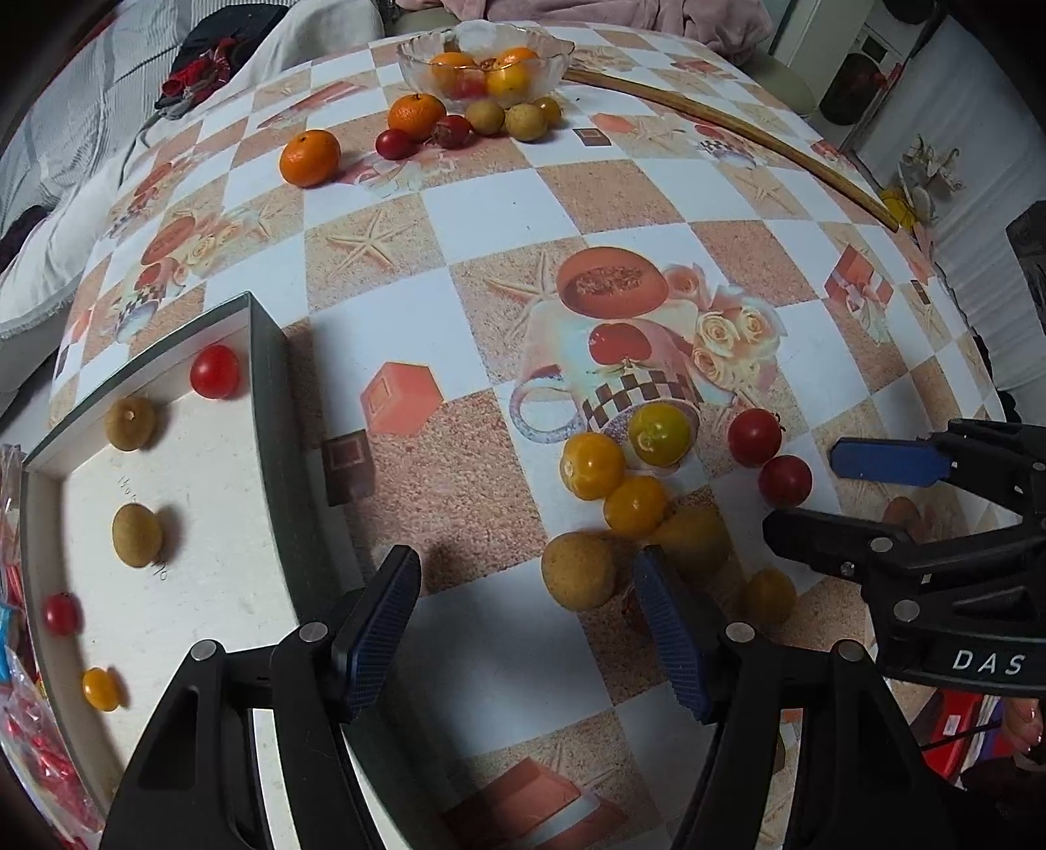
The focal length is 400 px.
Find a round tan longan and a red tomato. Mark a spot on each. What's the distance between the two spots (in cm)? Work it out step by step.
Round tan longan: at (578, 569), depth ~ 11.3 cm
Red tomato: at (213, 371), depth ~ 12.4 cm
Difference in the image plane ~ 15.5 cm
Depth difference = 12.4 - 11.3 = 1.1 cm
Distance = sqrt(difference in the image plane**2 + depth difference**2) = sqrt(15.5**2 + 1.1**2) = 15.5 cm
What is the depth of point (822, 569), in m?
0.097
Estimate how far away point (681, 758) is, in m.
0.113
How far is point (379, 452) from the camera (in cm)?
14.0
